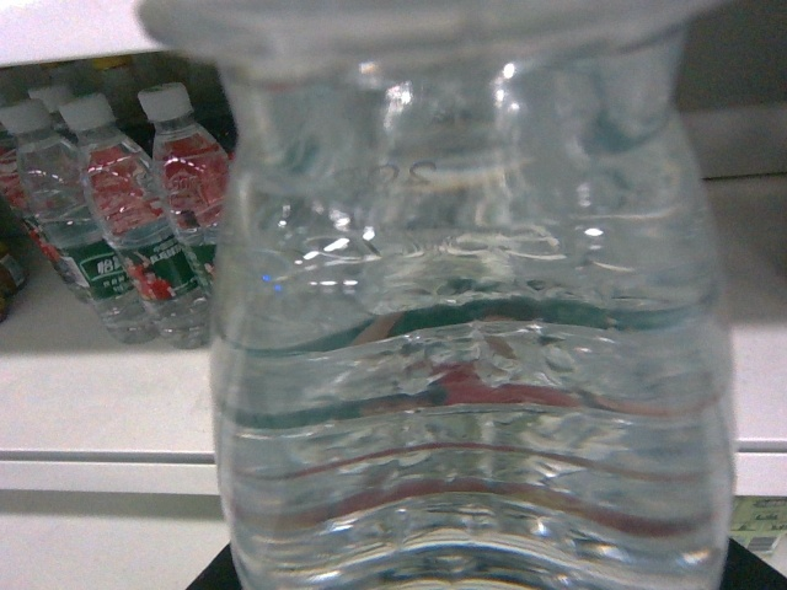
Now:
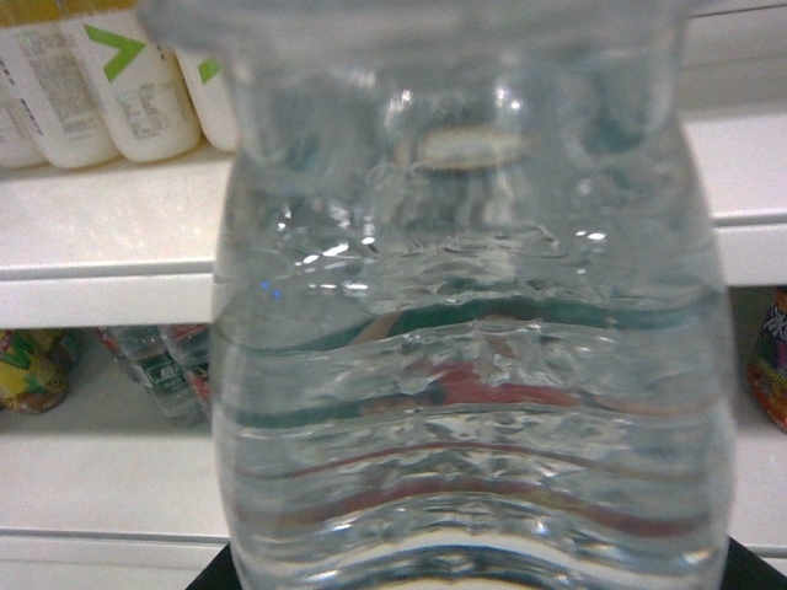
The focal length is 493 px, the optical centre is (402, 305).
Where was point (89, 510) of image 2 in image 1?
[13, 429]
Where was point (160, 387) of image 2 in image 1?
[98, 287]
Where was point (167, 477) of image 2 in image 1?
[108, 393]
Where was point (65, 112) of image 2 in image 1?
out of view
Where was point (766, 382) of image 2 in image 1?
out of view
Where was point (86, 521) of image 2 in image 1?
[8, 441]
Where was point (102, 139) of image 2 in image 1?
out of view
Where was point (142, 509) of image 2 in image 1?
[74, 426]
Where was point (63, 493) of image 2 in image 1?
out of view
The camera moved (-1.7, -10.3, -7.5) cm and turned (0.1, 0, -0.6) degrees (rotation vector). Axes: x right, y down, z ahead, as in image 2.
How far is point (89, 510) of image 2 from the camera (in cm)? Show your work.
Match in image 1: (13, 429)
Lens distortion: small
With the camera's turn undone = (13, 429) rotated by (-0.1, 0, 0.6) degrees = (12, 426)
Disparity in y = 426 - 510 = -84 px
Pixels from centre = 426 - 305 = 121 px
Depth = (focal length * move down - pixels from centre * move ahead) / disparity = (493 * (-10.3) - 121 * (-7.5)) / (-84) = (-5077.9 - (-907.5)) / (-84) = -4170.4 / (-84) = 49.6 cm
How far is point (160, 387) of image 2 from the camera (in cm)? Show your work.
Match in image 1: (98, 287)
Lens distortion: small
With the camera's turn undone = (98, 287) rotated by (-0.1, 0, 0.6) degrees = (98, 285)
Disparity in y = 285 - 387 = -102 px
Pixels from centre = 285 - 305 = -20 px
Depth = (focal length * move down - pixels from centre * move ahead) / disparity = (493 * (-10.3) - (-20) * (-7.5)) / (-102) = (-5077.9 - 150) / (-102) = -5227.9 / (-102) = 51.3 cm
